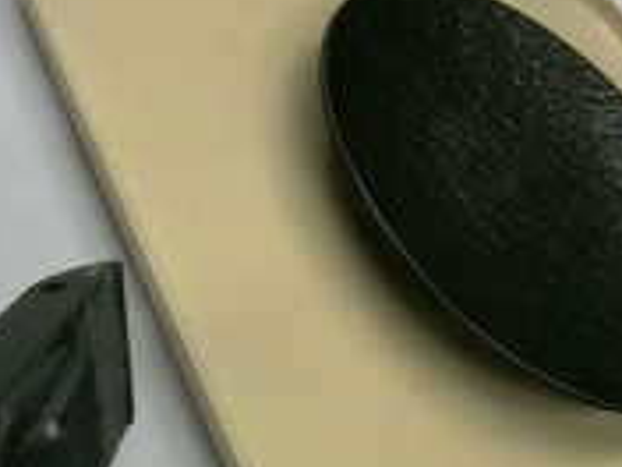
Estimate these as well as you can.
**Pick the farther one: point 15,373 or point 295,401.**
point 295,401

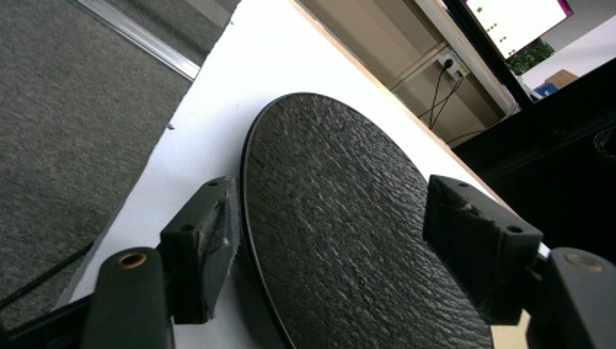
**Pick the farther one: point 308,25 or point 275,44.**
point 308,25

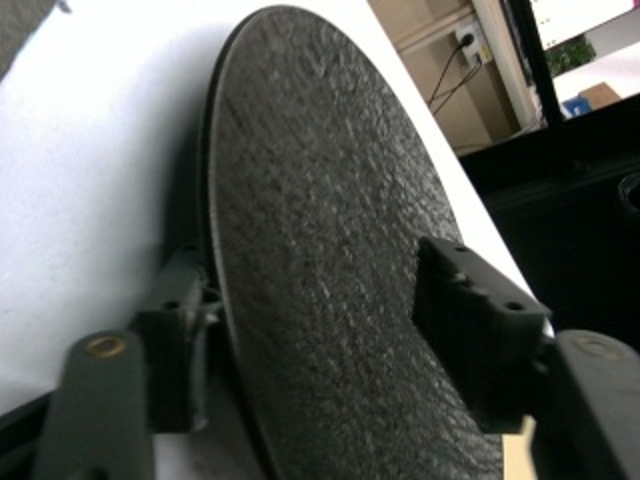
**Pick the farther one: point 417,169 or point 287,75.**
point 417,169

